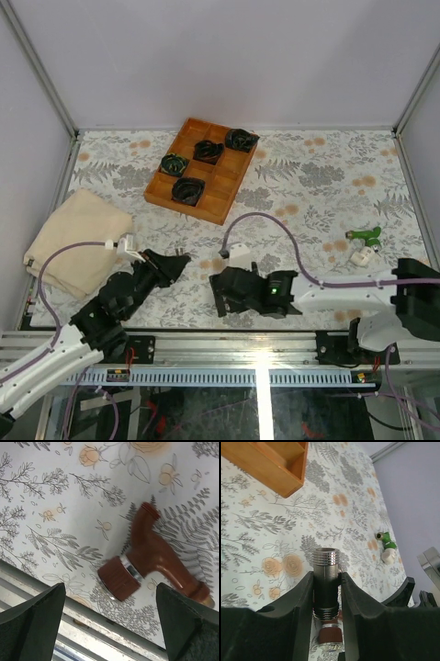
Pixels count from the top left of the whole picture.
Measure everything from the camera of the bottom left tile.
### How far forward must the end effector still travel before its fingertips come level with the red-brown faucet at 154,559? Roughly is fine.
0.03 m

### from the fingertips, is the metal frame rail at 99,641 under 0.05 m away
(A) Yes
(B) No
B

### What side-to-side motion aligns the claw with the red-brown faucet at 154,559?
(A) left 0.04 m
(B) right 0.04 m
B

